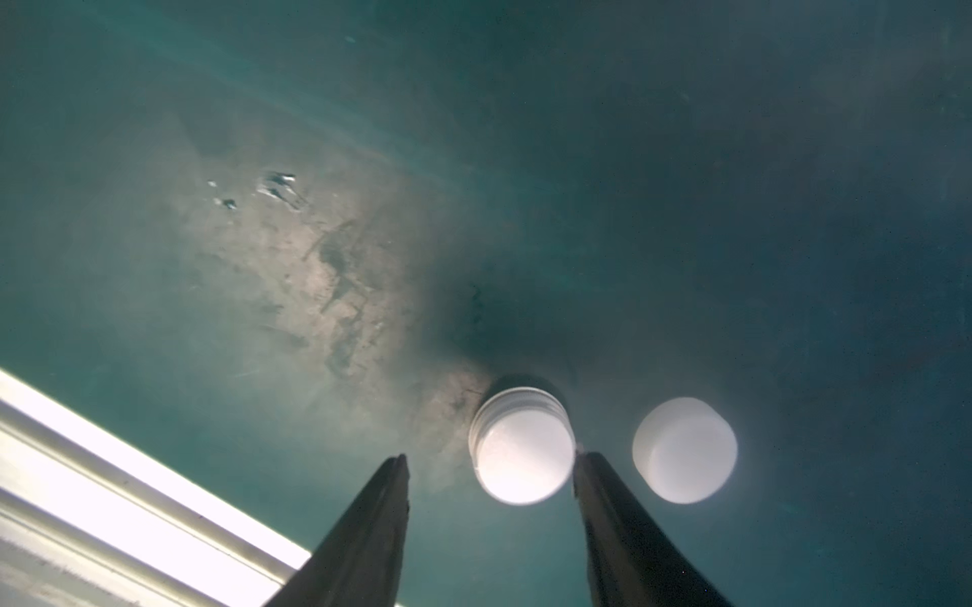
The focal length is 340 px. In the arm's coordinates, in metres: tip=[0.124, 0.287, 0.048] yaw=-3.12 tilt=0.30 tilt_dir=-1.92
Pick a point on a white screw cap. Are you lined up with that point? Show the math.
White screw cap: at (524, 446)
Spot straight below the gripper: (479, 412)
Gap right in the picture ≈ 0.016 m
Gap up in the picture ≈ -0.008 m
Picture right, in the arm's axes = (cos(yaw), sin(yaw)) = (cos(-3.12), sin(-3.12)) = (-1.000, -0.022)
Picture up, in the arm's axes = (-sin(yaw), cos(yaw)) = (0.022, -1.000)
Move = gap right × picture right + gap up × picture up = 0.016 × (-1.000, -0.022) + (-0.008) × (0.022, -1.000) = (-0.016, 0.008) m
Target = tip + move = (0.124, 0.287) + (-0.016, 0.008) = (0.108, 0.295) m
Distance to move = √((-0.016)² + 0.008²) = 0.018 m
Lined up (within 0.02 m)? 0.018 < 0.02, so yes
